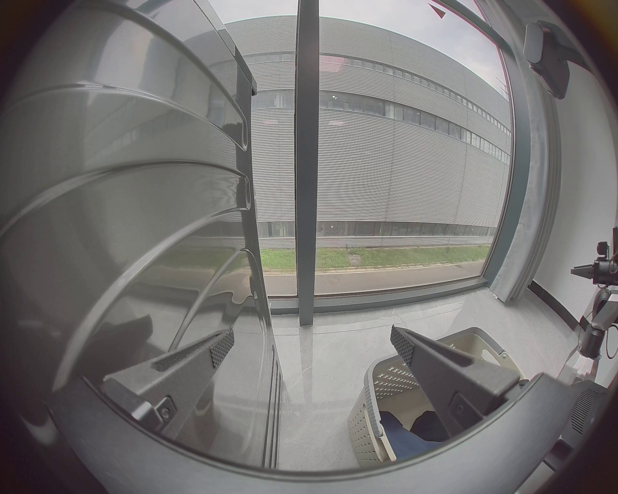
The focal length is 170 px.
How far into the scene is point column 324, row 395, counting from the camera? Report lengths in centimeters. Return JSON.
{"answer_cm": 46.6}
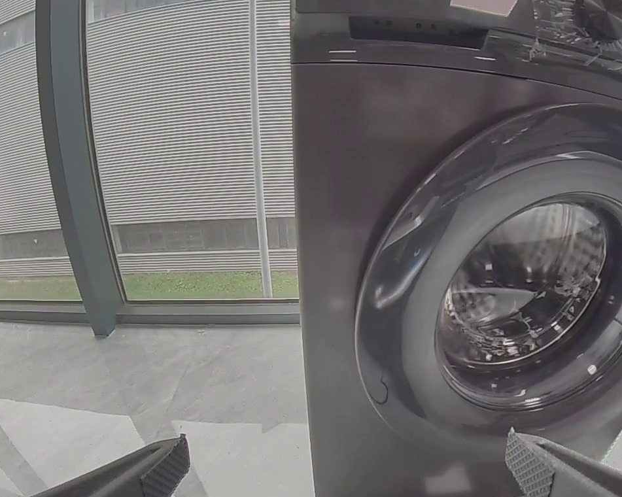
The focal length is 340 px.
How far into the scene is point column 591, row 341, counting from the camera? Report lengths in centimeters. Return JSON.
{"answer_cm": 38.7}
